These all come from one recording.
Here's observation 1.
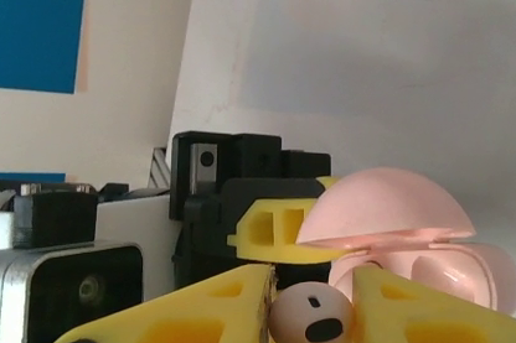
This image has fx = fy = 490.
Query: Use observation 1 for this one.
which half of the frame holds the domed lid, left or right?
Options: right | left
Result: right
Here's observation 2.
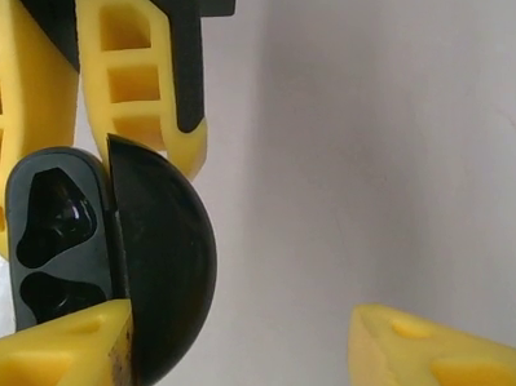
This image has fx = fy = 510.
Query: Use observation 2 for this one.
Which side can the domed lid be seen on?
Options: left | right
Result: left
